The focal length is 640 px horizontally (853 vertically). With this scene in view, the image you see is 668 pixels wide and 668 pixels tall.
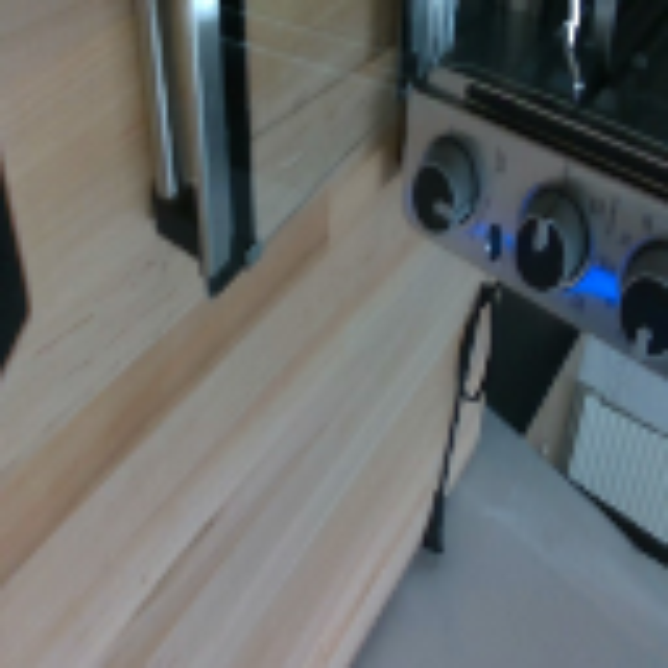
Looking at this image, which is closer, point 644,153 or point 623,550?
point 644,153

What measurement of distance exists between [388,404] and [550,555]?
348mm

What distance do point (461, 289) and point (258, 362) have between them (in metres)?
0.281

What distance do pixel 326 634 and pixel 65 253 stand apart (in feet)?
1.273

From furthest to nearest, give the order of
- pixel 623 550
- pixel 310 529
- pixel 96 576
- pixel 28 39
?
pixel 623 550 > pixel 310 529 > pixel 96 576 > pixel 28 39

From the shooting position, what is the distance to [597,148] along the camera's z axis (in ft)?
1.093

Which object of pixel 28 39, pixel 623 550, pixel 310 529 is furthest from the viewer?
pixel 623 550

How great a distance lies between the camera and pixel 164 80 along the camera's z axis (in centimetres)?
24.7

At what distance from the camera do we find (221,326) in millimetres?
338

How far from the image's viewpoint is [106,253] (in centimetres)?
26.8

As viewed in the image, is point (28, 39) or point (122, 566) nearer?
point (28, 39)

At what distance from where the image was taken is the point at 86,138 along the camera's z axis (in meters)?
0.247

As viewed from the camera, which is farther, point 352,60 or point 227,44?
point 352,60

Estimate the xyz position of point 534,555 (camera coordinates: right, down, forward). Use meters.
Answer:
(0.236, 0.198, 0.767)

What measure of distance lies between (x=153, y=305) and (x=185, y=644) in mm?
175

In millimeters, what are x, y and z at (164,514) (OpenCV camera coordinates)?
(-90, 72, 341)

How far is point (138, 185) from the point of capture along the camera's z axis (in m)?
0.272

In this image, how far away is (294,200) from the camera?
0.357 metres

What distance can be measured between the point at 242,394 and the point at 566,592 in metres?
0.531

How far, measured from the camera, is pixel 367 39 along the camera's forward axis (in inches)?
14.57

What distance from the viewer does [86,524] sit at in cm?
29.9

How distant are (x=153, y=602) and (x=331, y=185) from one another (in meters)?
0.203

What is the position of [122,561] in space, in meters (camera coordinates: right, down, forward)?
(-0.106, 0.086, 0.325)
